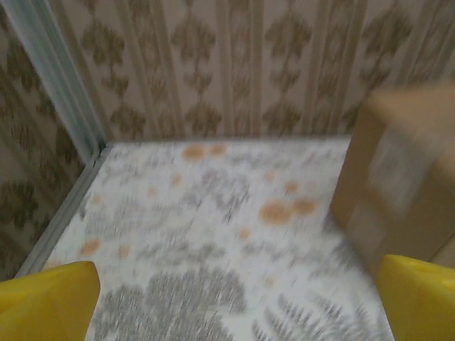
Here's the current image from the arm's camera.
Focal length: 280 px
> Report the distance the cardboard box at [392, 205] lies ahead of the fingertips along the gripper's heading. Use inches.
5.2
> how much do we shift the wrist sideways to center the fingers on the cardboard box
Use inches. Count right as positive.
5.4
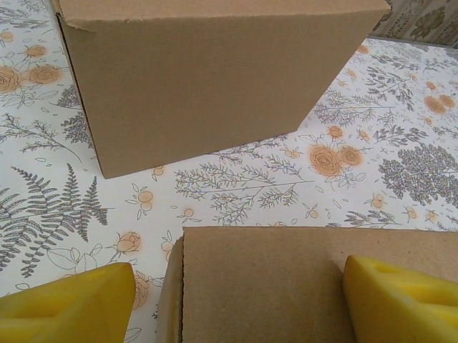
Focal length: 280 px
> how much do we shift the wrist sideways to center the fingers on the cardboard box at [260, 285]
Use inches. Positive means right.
0.3
